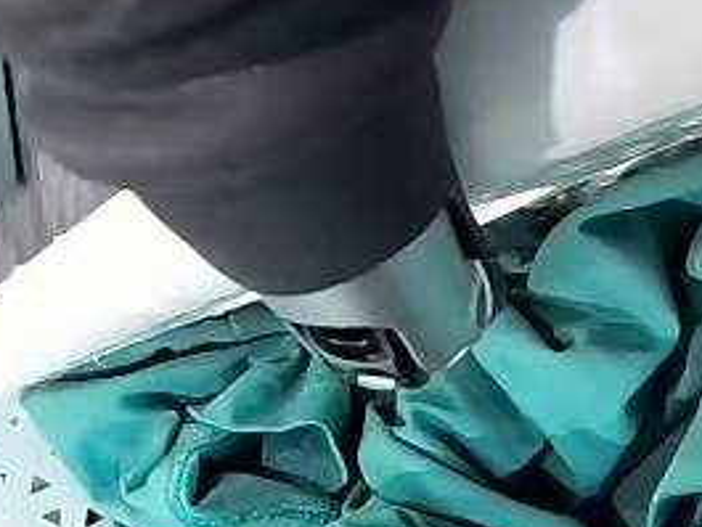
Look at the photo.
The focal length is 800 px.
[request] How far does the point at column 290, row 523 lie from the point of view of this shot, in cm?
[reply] 20.0 centimetres
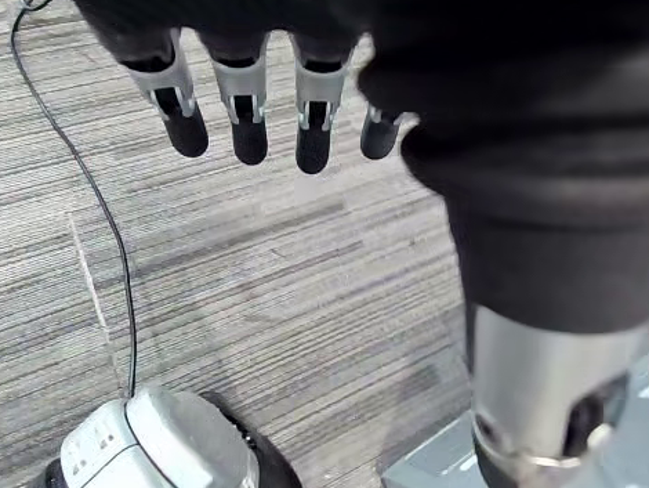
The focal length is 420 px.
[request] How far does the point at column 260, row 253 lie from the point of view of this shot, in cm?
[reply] 62.8 centimetres
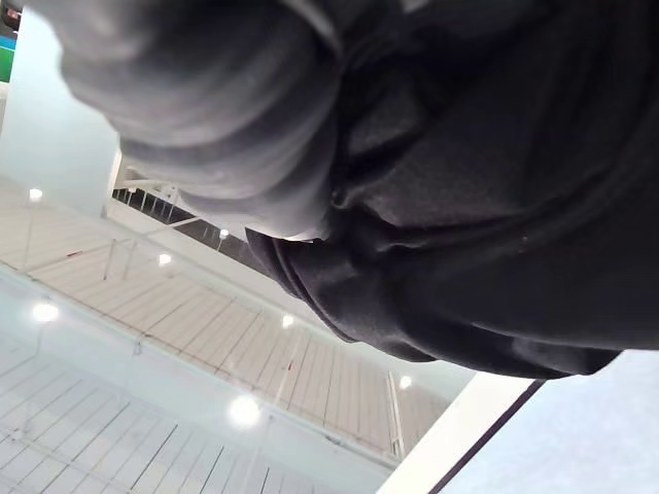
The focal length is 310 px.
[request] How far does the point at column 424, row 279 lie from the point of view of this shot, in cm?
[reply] 8.8 centimetres
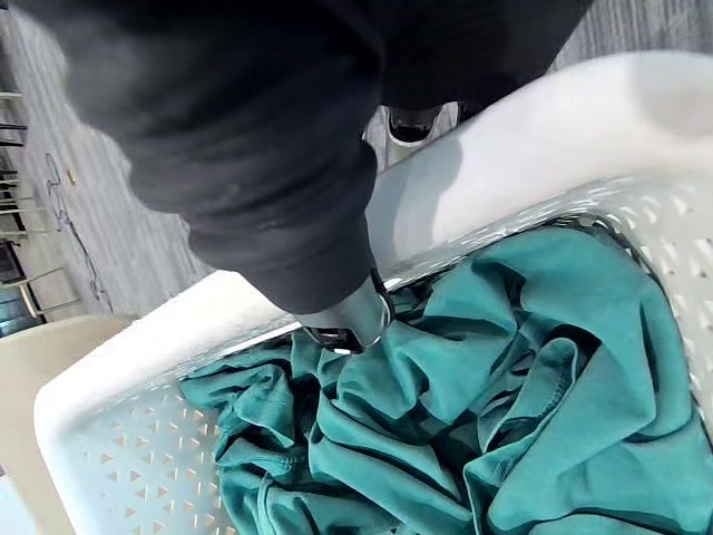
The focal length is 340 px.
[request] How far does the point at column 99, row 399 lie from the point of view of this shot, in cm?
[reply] 15.2 centimetres
